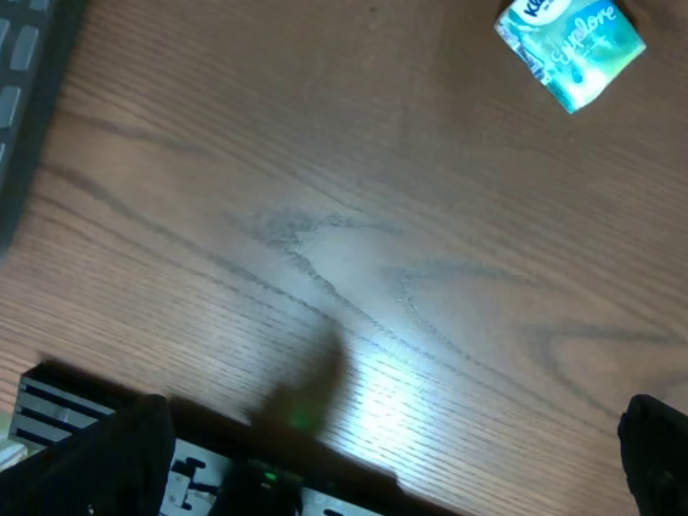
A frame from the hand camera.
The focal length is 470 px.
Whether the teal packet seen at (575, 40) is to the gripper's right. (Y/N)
Y
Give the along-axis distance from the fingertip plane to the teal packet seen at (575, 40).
About 0.226 metres along the axis.
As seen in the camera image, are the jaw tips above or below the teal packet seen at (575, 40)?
In the camera image, the jaw tips are below the teal packet seen at (575, 40).
